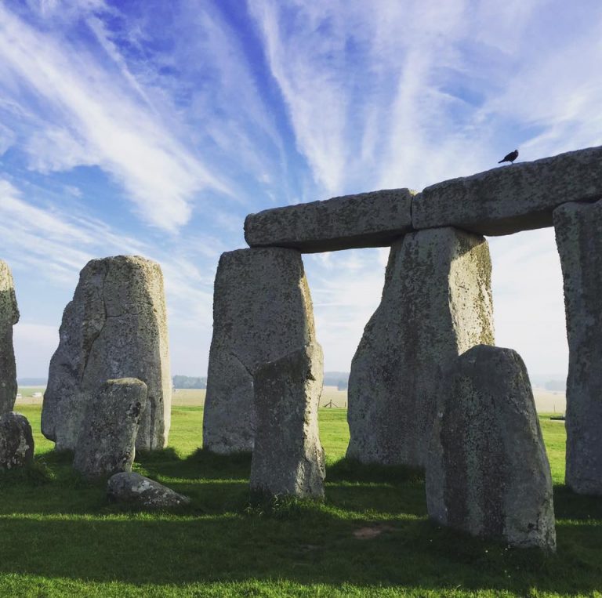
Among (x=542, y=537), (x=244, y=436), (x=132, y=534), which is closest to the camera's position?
(x=542, y=537)

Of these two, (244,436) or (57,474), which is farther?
(244,436)

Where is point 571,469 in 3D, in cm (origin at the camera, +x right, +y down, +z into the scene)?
(402, 253, 938)

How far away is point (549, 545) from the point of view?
578 centimetres

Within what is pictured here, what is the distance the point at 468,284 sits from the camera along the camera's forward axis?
11.2m

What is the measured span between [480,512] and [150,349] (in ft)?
29.7

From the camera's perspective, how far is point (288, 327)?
12625mm

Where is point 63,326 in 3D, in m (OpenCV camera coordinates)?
(-5.17, 0.60, 13.79)

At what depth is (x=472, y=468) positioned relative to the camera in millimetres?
5914

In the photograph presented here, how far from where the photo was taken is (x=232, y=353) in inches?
506

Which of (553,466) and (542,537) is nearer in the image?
(542,537)

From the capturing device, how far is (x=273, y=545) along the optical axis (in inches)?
255

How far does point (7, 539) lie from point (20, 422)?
3.89 metres

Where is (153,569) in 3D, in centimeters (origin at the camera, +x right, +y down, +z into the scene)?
(-135, 247, 578)

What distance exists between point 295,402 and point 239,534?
1.67m

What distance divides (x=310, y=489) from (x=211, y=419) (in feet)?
17.4

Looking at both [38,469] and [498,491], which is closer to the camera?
[498,491]

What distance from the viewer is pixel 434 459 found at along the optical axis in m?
6.33

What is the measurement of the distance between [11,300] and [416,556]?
10.6 m

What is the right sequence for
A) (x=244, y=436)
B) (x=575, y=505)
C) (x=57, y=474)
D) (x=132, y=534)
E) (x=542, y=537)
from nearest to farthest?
1. (x=542, y=537)
2. (x=132, y=534)
3. (x=575, y=505)
4. (x=57, y=474)
5. (x=244, y=436)

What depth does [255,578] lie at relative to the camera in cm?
549

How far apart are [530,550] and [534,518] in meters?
0.29

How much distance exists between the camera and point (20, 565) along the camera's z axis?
19.2ft
